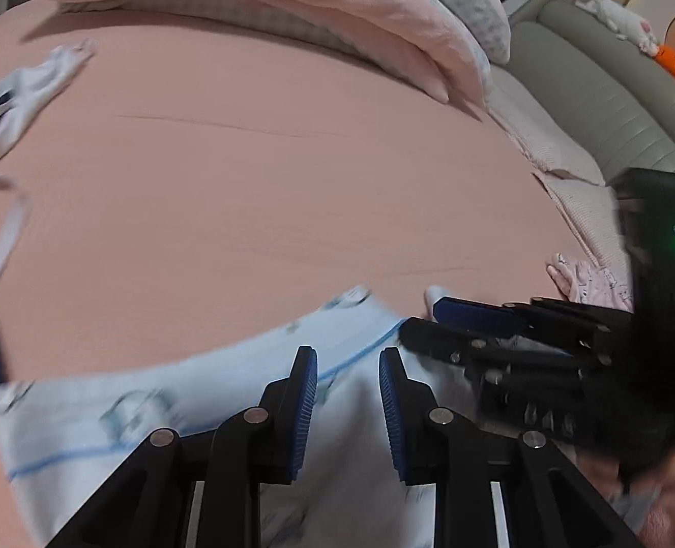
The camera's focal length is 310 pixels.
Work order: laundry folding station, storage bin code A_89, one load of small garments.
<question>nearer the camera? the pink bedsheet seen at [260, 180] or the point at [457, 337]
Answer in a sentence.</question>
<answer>The closer one is the point at [457, 337].</answer>
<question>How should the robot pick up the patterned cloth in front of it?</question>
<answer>Pinch a raised fold or edge of the cloth gently and lift slowly so it doesn't snag or drag the sheet beneath.</answer>
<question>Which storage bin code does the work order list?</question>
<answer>The work order lists storage bin code A_89.</answer>
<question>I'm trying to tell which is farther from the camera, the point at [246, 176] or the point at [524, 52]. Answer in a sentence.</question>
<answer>The point at [524, 52] is further away.</answer>
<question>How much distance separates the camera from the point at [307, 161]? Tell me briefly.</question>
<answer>208 mm from the camera.</answer>
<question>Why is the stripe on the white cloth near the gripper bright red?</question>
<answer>The stripe on that white cloth is actually blue, not red.</answer>
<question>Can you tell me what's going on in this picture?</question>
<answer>Black gripper jaws hover over a white patterned cloth on a bed with a pink sheet, while another black gripper reaches in from the right and more fabric lies around the edges.</answer>
